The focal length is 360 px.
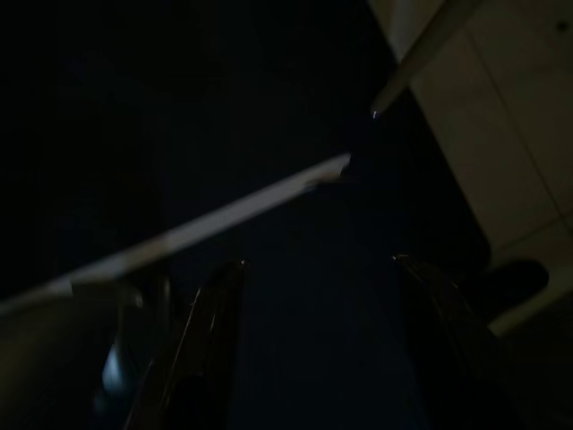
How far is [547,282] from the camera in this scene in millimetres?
671

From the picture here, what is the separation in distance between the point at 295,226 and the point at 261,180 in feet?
0.332

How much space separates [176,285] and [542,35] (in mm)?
929

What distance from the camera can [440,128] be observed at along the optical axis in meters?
0.693

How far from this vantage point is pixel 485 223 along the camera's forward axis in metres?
0.679

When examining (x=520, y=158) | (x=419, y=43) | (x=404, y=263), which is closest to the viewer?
(x=404, y=263)

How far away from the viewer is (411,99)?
69.0cm

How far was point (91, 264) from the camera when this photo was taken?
1.961ft

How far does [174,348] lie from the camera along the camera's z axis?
0.068 metres

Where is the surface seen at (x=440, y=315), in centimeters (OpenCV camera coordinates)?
(3.3, 2.2, 7.5)

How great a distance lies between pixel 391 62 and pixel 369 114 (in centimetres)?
12.0

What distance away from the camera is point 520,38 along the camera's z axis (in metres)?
0.782

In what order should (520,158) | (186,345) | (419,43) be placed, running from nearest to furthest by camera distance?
1. (186,345)
2. (419,43)
3. (520,158)

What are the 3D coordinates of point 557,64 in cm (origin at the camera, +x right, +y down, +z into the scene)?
(59.7, -31.8, 78.5)

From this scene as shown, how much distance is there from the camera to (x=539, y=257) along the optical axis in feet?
2.228

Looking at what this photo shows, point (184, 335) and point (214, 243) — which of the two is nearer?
point (184, 335)

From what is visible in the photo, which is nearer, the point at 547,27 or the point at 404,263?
the point at 404,263

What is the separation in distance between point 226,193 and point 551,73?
0.746 m

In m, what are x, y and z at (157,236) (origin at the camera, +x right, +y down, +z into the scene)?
(-0.217, 0.045, 0.614)

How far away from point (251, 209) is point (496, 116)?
528 millimetres

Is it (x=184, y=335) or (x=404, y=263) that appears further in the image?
(x=404, y=263)

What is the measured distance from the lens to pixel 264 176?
645 millimetres

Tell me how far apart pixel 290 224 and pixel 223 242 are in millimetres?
121
